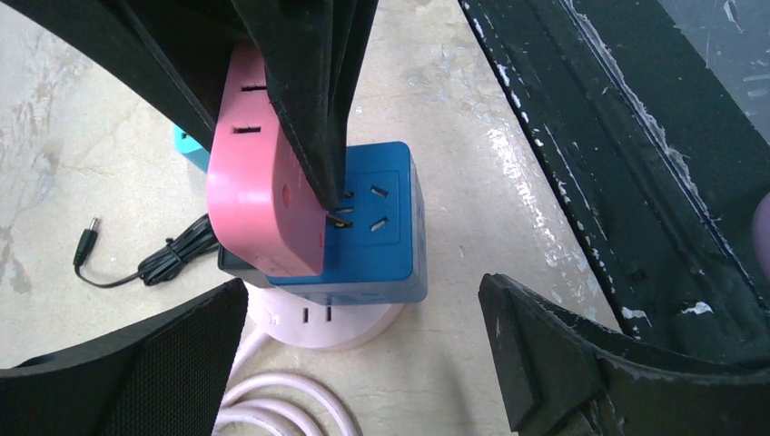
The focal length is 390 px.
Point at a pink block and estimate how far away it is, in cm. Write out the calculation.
Pixel: (265, 211)
Edge pixels: (207, 190), (294, 154)
Apparent span = √((294 - 207)² + (190 - 154)²) = 94 px
Real span ≈ 2.3 cm
Distance = focal length × real span / apparent span = 390 × 2.3 / 94 = 9.5 cm
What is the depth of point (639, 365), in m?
0.068
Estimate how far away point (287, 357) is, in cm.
22.8
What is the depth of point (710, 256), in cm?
20.1
